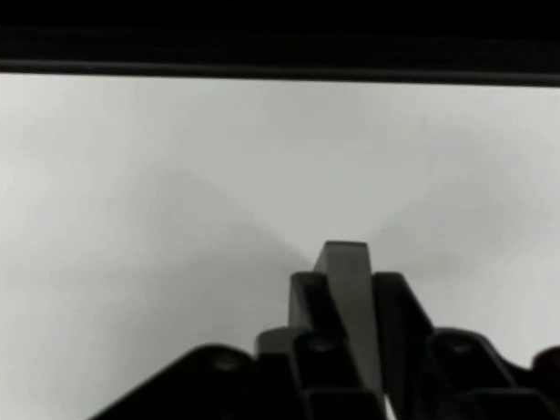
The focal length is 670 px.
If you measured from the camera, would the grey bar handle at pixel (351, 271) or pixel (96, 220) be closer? grey bar handle at pixel (351, 271)
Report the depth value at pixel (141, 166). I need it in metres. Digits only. 0.211
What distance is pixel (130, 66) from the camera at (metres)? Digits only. 0.223
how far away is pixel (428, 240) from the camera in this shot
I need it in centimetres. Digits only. 21.0
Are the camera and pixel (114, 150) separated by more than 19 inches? no
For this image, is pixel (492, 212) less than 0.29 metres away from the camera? yes
